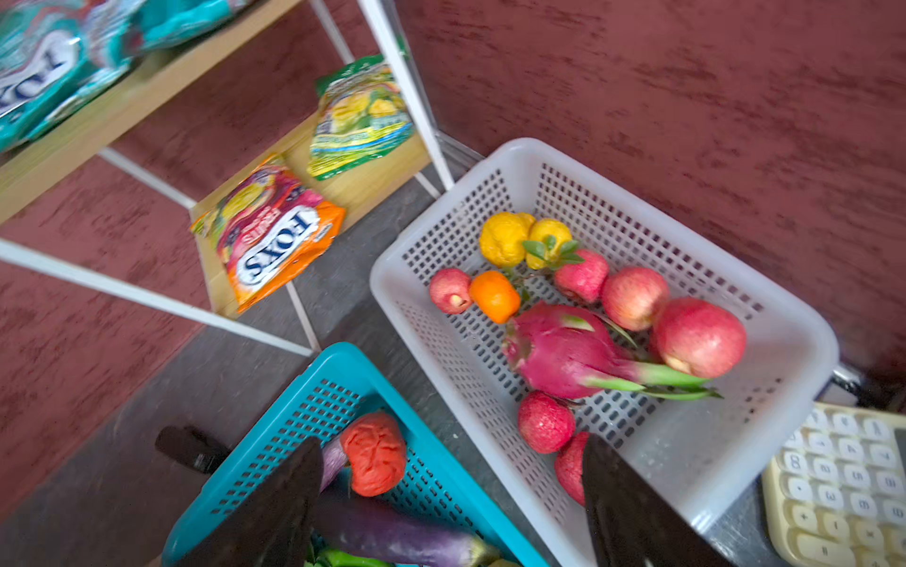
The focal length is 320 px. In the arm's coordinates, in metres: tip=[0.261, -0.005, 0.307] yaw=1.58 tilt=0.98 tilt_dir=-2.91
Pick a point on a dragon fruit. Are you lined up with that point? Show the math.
Dragon fruit: pixel (561, 349)
Going straight down, the gripper lands at: (524, 452)
Offset right in the picture ~ 0.046 m
Offset up in the picture ~ 0.079 m
Picture right, in the arm's axes = (cos(yaw), sin(yaw)) = (cos(1.58), sin(1.58)) = (-0.009, 1.000)
Picture up, in the arm's axes = (-sin(yaw), cos(yaw)) = (-1.000, -0.009)
Move = offset right * picture right + offset up * picture up = 0.046 * (-0.009, 1.000) + 0.079 * (-1.000, -0.009) = (-0.079, 0.045) m
Target = tip + move = (0.261, -0.005) + (-0.079, 0.045) = (0.182, 0.040) m
Distance to move = sqrt((-0.079)**2 + 0.045**2) = 0.091 m
Lined up (within 0.02 m)? 0.091 >= 0.02, so no
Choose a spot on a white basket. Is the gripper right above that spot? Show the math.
White basket: pixel (700, 447)
Going straight down, the gripper lands at: (524, 452)
Offset right in the picture ~ 0.140 m
Offset up in the picture ~ 0.002 m
Picture right, in the arm's axes = (cos(yaw), sin(yaw)) = (cos(1.58), sin(1.58)) = (-0.009, 1.000)
Picture up, in the arm's axes = (-sin(yaw), cos(yaw)) = (-1.000, -0.009)
Move = offset right * picture right + offset up * picture up = 0.140 * (-0.009, 1.000) + 0.002 * (-1.000, -0.009) = (-0.003, 0.140) m
Target = tip + move = (0.261, -0.005) + (-0.003, 0.140) = (0.258, 0.135) m
Distance to move = sqrt((-0.003)**2 + 0.140**2) = 0.140 m
Lined up (within 0.02 m)? 0.140 >= 0.02, so no
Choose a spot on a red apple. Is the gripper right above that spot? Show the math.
Red apple: pixel (700, 333)
Going straight down, the gripper lands at: (524, 452)
Offset right in the picture ~ 0.148 m
Offset up in the picture ~ 0.076 m
Picture right, in the arm's axes = (cos(yaw), sin(yaw)) = (cos(1.58), sin(1.58)) = (-0.009, 1.000)
Picture up, in the arm's axes = (-sin(yaw), cos(yaw)) = (-1.000, -0.009)
Move = offset right * picture right + offset up * picture up = 0.148 * (-0.009, 1.000) + 0.076 * (-1.000, -0.009) = (-0.077, 0.147) m
Target = tip + move = (0.261, -0.005) + (-0.077, 0.147) = (0.184, 0.142) m
Distance to move = sqrt((-0.077)**2 + 0.147**2) = 0.166 m
Lined up (within 0.02 m)? 0.166 >= 0.02, so no
